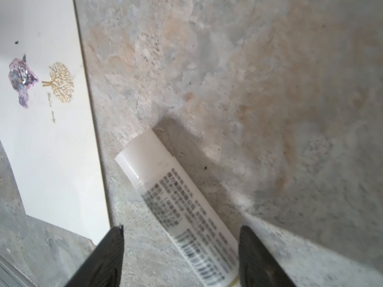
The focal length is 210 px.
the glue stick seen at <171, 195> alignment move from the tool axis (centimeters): left: 0.1, up: 1.3
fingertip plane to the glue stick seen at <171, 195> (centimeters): 1.1
